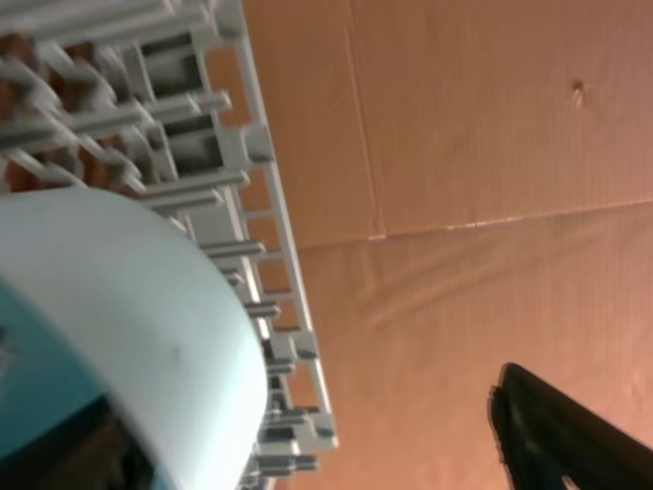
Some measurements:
**Relative to the camera, is the point at [626, 448] nearer than the point at [476, 117]?**
yes

**Give the 3D distance separating the point at [436, 109] and the point at [327, 64].**
111 mm

**How far is the point at [626, 448] to the point at [476, 117]?**
389 mm

**Seen from the camera, which is farther off, the point at [392, 381] or the point at [436, 109]?**
the point at [392, 381]

**Say how far the point at [408, 319] is from the point at [372, 189].**
150 mm

